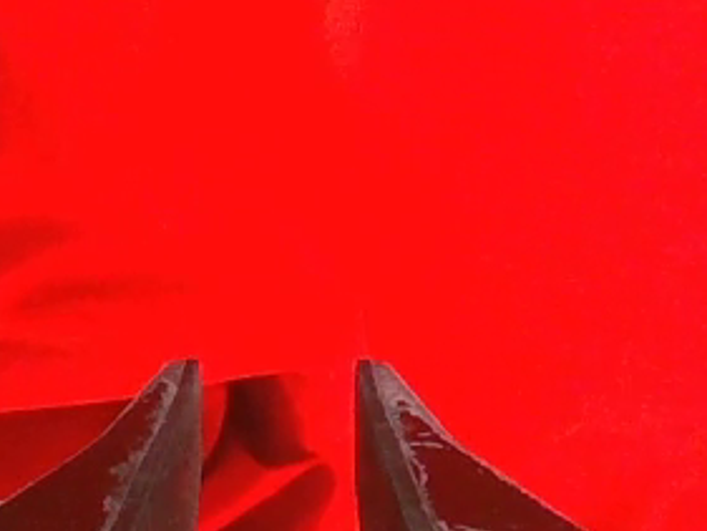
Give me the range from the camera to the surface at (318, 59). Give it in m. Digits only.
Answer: 0.239
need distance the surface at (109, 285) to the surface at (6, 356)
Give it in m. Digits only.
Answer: 0.025
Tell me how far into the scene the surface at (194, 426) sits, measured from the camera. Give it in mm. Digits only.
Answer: 126
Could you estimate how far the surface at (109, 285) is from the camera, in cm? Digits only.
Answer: 18.3
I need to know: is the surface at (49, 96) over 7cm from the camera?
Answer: Yes.
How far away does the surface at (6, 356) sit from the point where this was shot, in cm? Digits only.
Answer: 18.5
